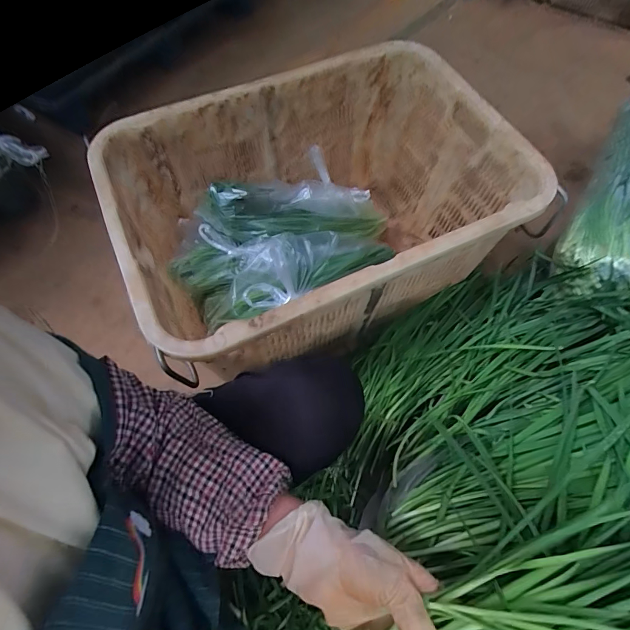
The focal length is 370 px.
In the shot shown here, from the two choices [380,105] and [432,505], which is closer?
[432,505]

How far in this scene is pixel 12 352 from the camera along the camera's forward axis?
0.210 m

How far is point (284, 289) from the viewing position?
758 millimetres

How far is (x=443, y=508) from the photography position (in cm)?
39.9

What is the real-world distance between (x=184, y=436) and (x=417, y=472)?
1.059 feet

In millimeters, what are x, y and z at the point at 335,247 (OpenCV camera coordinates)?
(45, -148, 824)

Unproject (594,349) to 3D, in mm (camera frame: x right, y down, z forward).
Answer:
(392, 48, 523)

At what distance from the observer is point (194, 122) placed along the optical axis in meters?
0.714

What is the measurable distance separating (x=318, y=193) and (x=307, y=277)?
19.2 centimetres

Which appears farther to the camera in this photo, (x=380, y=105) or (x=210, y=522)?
(x=380, y=105)

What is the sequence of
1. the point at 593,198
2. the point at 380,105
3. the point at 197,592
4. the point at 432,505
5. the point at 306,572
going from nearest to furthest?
the point at 306,572, the point at 197,592, the point at 432,505, the point at 593,198, the point at 380,105

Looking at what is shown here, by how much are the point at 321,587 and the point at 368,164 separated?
43.20 inches

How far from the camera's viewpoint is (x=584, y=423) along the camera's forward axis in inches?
15.78

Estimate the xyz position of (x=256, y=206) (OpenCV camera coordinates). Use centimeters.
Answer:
(-12.6, -23.4, 80.1)

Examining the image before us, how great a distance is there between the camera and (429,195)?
3.243ft

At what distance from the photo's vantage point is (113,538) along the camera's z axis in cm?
22.7

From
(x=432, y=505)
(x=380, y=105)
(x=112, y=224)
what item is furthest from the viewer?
(x=380, y=105)

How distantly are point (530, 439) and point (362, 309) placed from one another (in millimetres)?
347

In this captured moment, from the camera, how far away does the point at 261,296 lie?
0.735 metres

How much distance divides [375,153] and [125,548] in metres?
1.212

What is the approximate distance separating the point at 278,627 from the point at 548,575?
484 millimetres

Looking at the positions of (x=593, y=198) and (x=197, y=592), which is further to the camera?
(x=593, y=198)

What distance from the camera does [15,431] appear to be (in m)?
0.197
